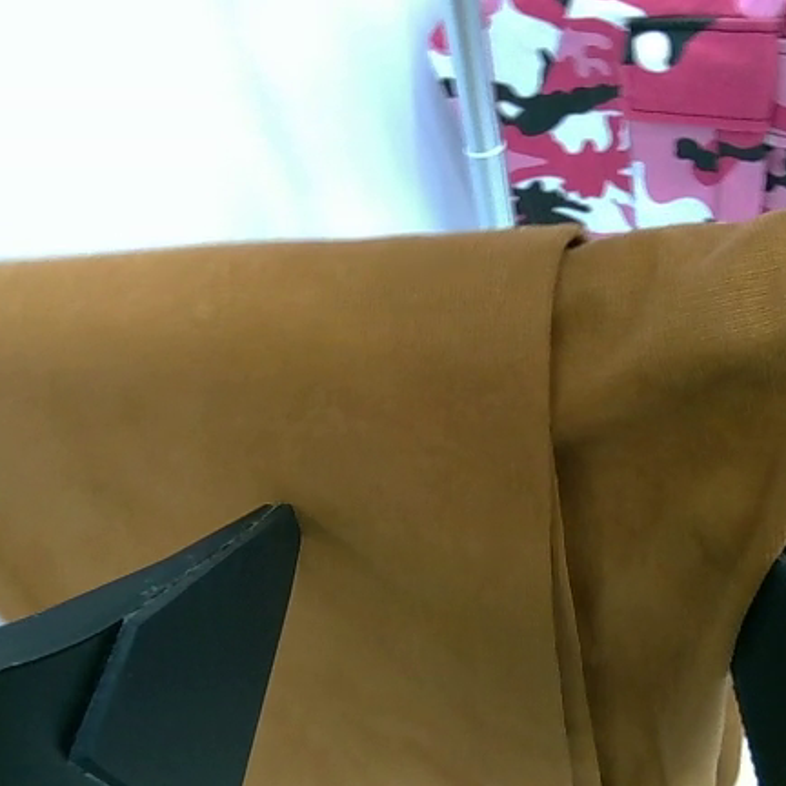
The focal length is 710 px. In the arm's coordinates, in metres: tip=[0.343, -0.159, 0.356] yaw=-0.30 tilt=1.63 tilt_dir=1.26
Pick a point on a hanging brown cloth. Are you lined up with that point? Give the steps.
Hanging brown cloth: pixel (353, 393)
Where the gripper would land if lowered straight down: (492, 522)
Offset right in the image ≈ -0.016 m
Offset up in the image ≈ 0.005 m
Image right, in the arm's axes = (cos(yaw), sin(yaw)) = (cos(-0.30), sin(-0.30)) = (0.955, -0.296)
Image up, in the arm's axes = (-sin(yaw), cos(yaw)) = (0.296, 0.955)
Move = offset right × image right + offset up × image up = -0.016 × (0.955, -0.296) + 0.005 × (0.296, 0.955) = (-0.014, 0.010) m
Goal = tip + move = (0.343, -0.159) + (-0.014, 0.010) = (0.329, -0.149) m
Distance to move = √((-0.014)² + 0.010²) = 0.017 m
Lined up (within 0.02 m)? 0.017 < 0.02, so yes
